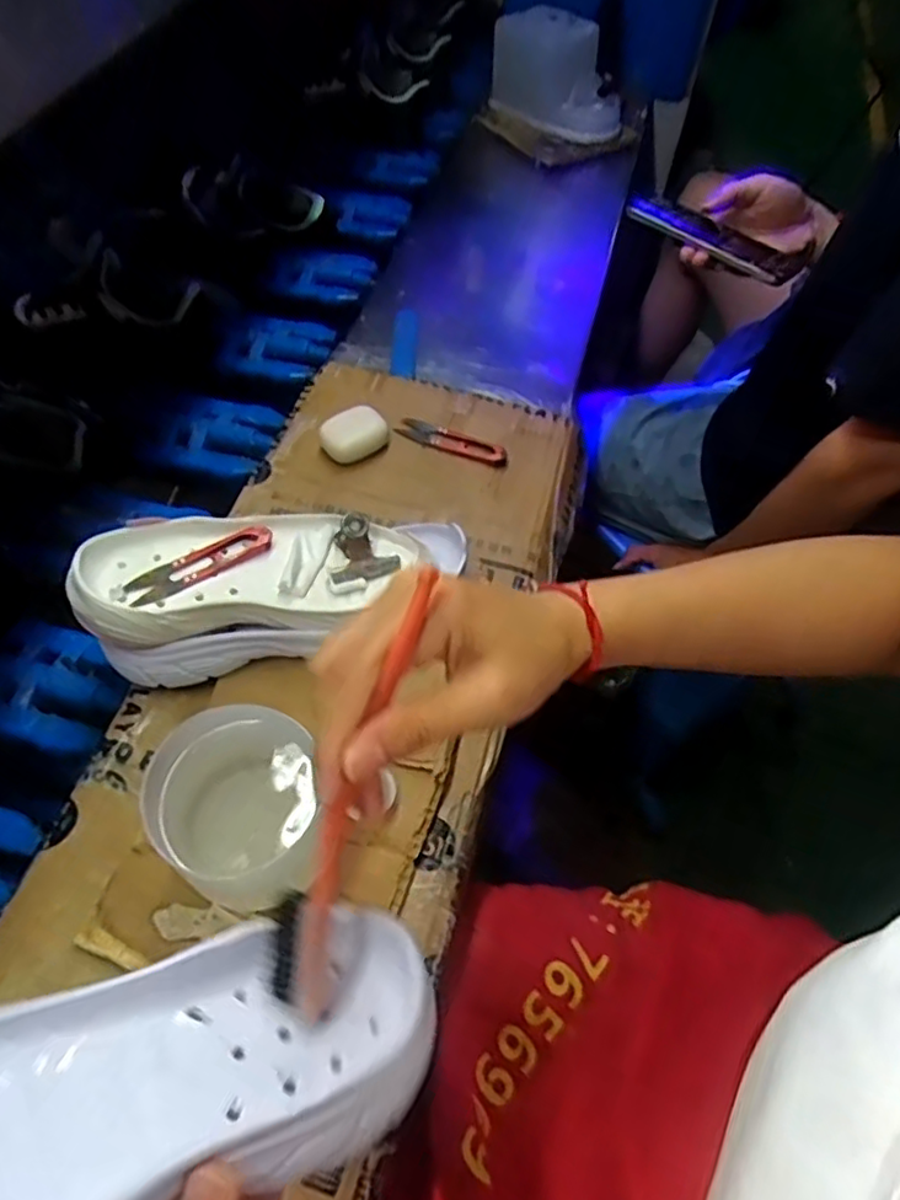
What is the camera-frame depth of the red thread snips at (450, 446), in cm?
65.4
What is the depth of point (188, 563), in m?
0.48
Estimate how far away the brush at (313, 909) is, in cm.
27.5
